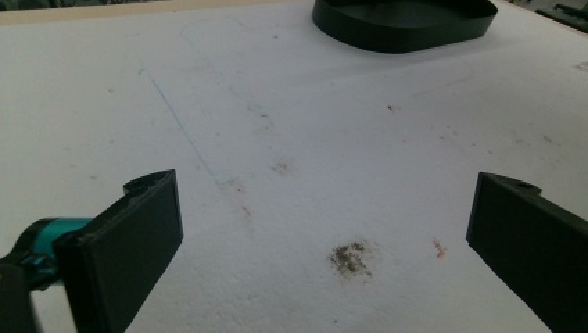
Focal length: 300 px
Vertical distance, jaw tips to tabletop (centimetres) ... 6.3
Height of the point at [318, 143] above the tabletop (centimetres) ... 0.0
